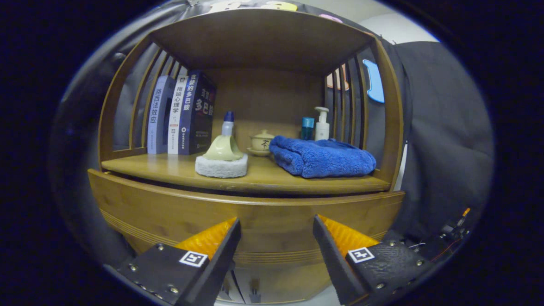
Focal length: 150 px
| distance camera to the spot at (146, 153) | 0.286 m. |
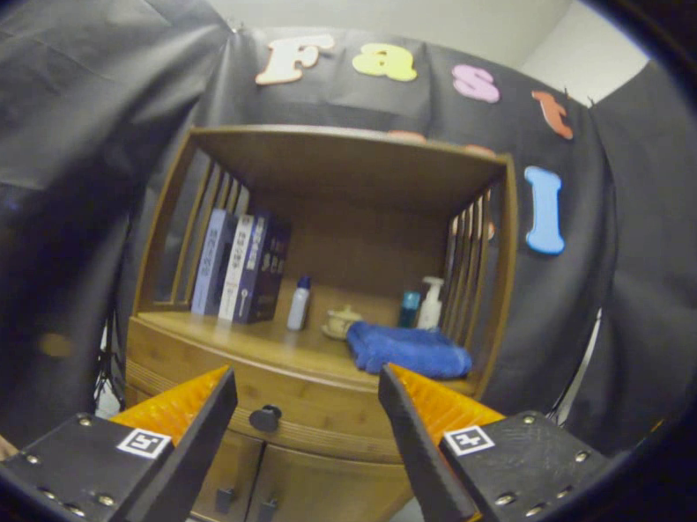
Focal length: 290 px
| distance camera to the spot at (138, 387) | 0.322 m. |
